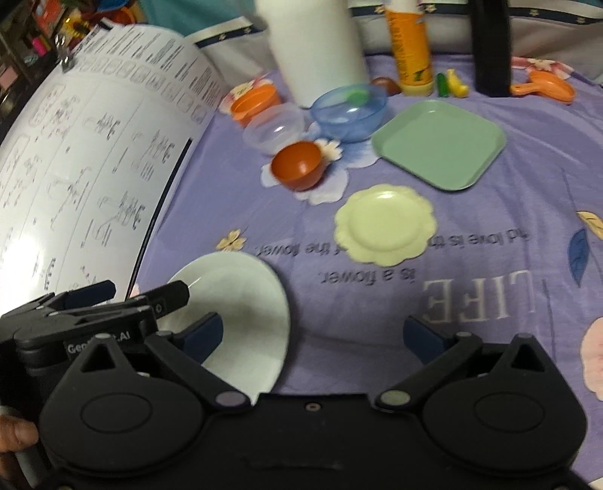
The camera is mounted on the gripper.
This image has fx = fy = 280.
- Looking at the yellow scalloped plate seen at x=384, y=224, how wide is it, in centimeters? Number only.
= 10.2
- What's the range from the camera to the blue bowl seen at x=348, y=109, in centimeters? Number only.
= 39.1
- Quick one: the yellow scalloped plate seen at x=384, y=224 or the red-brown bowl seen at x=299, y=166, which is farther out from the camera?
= red-brown bowl
